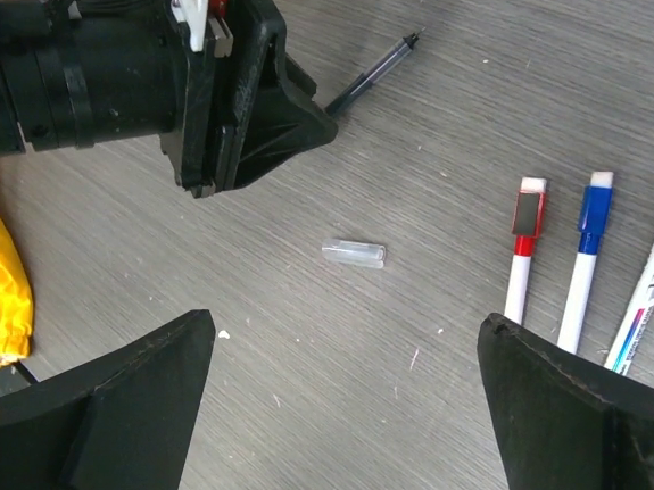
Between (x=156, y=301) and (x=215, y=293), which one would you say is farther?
(x=156, y=301)

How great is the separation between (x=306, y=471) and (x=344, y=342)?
0.334 ft

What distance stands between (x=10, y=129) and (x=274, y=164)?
12.4 centimetres

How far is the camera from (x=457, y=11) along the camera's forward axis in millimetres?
271

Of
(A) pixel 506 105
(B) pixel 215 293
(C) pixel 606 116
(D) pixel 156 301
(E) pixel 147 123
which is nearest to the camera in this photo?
(E) pixel 147 123

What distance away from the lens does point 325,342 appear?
1.078 ft

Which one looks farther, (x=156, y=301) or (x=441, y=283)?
(x=156, y=301)

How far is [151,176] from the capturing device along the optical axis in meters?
0.41

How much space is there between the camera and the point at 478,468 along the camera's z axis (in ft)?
0.92

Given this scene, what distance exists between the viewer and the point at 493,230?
0.27 metres

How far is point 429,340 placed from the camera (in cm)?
29.0

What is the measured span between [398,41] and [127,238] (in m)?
0.28

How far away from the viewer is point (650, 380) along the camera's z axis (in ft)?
0.76

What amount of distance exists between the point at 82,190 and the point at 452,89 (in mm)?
343

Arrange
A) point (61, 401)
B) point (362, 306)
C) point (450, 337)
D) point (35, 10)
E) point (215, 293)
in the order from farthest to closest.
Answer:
point (215, 293), point (362, 306), point (450, 337), point (35, 10), point (61, 401)

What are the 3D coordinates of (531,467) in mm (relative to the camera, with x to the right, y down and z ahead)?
(45, 48, 103)

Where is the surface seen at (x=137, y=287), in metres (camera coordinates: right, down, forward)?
(-0.161, 0.036, 0.425)

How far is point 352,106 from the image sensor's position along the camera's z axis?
0.31 m

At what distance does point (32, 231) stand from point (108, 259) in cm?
11.9

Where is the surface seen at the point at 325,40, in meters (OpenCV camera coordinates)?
(0.000, -0.129, 0.315)

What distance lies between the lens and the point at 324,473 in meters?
0.34

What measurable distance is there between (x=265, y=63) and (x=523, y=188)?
0.14m

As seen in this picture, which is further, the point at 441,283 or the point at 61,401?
the point at 441,283
